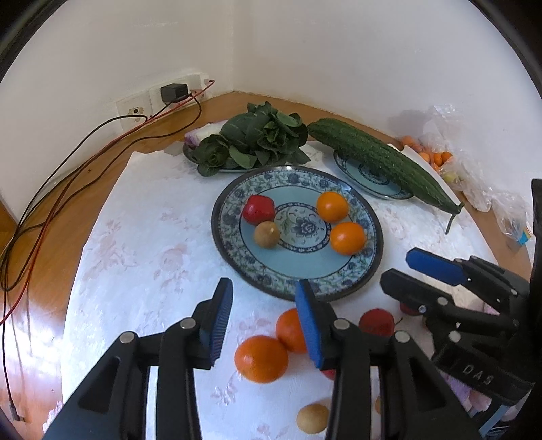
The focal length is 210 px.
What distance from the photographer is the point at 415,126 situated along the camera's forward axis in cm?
38.4

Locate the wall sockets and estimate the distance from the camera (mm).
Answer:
[156, 98], 391 mm

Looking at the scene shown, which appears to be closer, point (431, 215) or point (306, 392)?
point (306, 392)

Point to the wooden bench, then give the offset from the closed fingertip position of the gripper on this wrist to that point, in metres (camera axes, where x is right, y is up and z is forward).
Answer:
[102,190], offset (-0.256, 0.100, 0.123)

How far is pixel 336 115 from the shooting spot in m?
0.495

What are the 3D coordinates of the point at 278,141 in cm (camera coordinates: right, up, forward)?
(2.2, 12.2, 26.5)

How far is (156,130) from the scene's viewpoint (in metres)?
0.387

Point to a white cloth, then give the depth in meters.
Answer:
(152, 237), 0.198 meters

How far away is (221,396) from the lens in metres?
0.113

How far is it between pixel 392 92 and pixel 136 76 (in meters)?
0.626

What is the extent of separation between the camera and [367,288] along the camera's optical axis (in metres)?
0.174

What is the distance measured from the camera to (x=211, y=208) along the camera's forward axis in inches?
8.96

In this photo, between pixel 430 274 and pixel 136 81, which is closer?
pixel 430 274

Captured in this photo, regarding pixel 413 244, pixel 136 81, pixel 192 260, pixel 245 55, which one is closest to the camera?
pixel 192 260

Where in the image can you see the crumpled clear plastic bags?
(474, 183)

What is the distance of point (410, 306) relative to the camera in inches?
3.87

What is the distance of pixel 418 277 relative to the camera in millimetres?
180

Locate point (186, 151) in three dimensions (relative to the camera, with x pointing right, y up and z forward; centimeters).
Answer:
(-11.3, 11.8, 27.8)

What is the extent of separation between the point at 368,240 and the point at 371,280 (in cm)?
4.3

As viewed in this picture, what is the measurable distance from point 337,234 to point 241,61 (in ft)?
2.182

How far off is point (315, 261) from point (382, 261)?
8.0 centimetres
